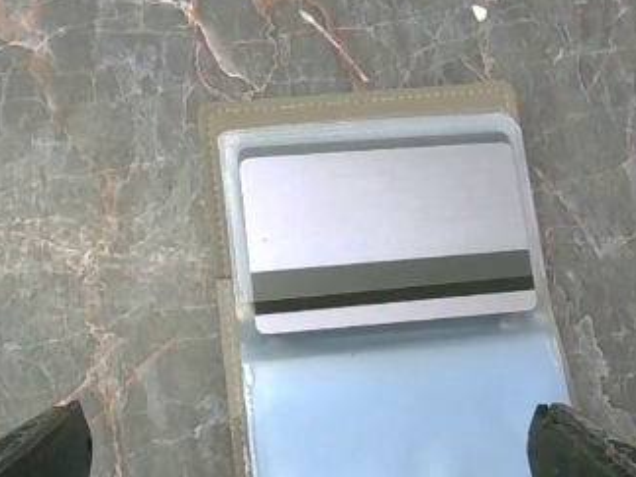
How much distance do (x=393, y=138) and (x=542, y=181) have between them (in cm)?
5.5

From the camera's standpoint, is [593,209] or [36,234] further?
[593,209]

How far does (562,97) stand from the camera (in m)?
0.295

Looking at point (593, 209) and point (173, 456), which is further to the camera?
point (593, 209)

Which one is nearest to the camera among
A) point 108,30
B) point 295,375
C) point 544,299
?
point 295,375

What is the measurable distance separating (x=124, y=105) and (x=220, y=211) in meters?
0.049

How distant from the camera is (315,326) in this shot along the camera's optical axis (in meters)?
0.245

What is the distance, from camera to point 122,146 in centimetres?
27.2

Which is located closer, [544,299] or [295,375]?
[295,375]

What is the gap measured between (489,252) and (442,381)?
4.3 cm

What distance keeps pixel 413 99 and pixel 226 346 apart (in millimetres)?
101

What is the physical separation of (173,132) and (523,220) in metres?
0.113

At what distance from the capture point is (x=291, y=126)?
26.7 centimetres

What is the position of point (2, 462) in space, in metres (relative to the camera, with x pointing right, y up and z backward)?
(-0.042, -0.030, -0.109)

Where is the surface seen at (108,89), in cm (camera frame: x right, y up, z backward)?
(-6.7, 4.7, -27.8)

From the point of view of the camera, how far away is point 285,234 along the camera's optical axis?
25.3 centimetres

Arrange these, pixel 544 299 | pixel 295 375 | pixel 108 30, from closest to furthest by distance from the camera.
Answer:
pixel 295 375, pixel 544 299, pixel 108 30

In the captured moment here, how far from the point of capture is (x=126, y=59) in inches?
11.12

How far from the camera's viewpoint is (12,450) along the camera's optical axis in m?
0.115

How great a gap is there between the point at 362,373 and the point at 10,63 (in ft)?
0.492

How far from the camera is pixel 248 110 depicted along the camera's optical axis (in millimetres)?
276

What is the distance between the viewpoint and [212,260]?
26.3 centimetres

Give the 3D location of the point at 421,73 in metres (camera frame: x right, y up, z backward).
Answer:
(0.035, 0.055, -0.293)
